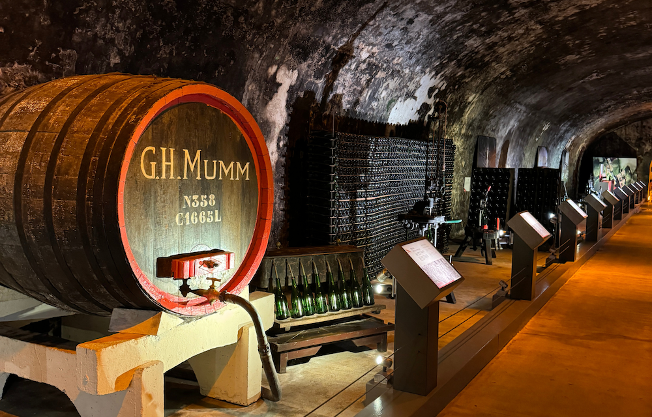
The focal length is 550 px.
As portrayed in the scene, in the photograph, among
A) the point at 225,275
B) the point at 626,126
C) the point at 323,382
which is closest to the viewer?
the point at 225,275

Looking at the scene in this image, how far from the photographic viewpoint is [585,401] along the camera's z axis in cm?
286

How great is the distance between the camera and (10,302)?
2.44 m

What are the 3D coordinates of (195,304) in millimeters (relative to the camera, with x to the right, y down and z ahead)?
(-559, 411, 2346)

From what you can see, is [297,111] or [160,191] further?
[297,111]

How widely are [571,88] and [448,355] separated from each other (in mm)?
10627

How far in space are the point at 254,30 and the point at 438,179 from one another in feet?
12.7

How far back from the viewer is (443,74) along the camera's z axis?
7.64 metres

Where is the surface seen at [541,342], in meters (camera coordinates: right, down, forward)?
(1.53, 0.95, 3.89)

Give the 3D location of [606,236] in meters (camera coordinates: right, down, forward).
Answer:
(5.03, 0.51, 9.84)

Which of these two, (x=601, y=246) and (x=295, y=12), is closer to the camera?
(x=295, y=12)

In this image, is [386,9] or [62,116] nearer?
[62,116]

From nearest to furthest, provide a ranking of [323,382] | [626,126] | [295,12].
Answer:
[323,382], [295,12], [626,126]

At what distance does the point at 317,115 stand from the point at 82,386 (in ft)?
12.7

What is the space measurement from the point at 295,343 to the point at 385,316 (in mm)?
1600

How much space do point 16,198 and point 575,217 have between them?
244 inches

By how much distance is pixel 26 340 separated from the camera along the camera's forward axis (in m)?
2.26

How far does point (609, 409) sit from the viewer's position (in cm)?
279

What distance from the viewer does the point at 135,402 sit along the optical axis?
6.96ft

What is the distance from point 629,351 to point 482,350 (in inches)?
46.0

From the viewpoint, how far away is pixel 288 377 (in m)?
3.35

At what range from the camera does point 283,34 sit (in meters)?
4.54

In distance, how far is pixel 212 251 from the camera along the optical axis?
2.40 meters
